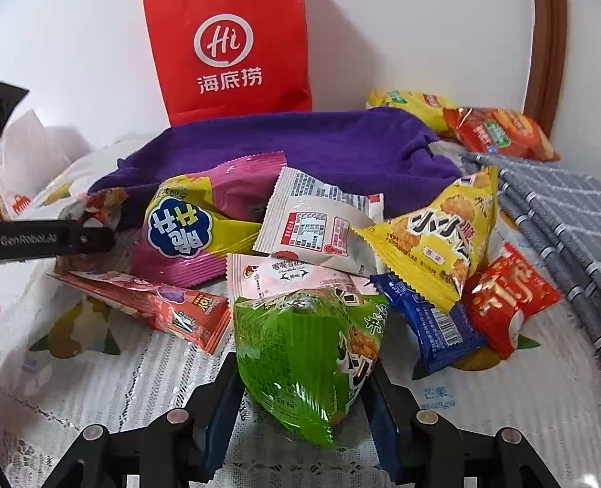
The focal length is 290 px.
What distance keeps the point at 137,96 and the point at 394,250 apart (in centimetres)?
59.5

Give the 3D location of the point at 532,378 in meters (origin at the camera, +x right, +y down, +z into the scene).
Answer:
(0.124, 0.065, 0.107)

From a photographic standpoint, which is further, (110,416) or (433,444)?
(110,416)

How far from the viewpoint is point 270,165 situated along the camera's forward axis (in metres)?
0.190

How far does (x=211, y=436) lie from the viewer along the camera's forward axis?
62mm

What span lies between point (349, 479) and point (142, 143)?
1.880ft

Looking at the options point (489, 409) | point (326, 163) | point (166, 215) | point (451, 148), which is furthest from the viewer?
point (451, 148)

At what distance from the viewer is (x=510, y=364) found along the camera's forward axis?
0.116 meters

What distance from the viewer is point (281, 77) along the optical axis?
376 millimetres

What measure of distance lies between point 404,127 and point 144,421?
36.5 centimetres

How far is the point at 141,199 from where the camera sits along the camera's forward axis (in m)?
0.219

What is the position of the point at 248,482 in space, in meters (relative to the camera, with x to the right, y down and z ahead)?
(-0.021, 0.092, 0.086)

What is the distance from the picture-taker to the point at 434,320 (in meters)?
0.117

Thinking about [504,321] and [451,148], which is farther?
[451,148]

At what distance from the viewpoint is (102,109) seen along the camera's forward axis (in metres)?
0.482

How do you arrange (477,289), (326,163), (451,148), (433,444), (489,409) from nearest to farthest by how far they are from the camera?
1. (433,444)
2. (489,409)
3. (477,289)
4. (326,163)
5. (451,148)

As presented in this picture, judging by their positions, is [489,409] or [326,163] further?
[326,163]

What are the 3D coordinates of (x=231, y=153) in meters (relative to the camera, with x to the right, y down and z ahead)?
(-0.083, -0.113, 0.345)

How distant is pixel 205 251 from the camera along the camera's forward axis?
0.164 metres

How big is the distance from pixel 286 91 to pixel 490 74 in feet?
1.370

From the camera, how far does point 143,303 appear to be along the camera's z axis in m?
0.142

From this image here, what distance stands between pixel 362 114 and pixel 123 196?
30.3cm

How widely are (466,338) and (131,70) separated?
2.144 ft
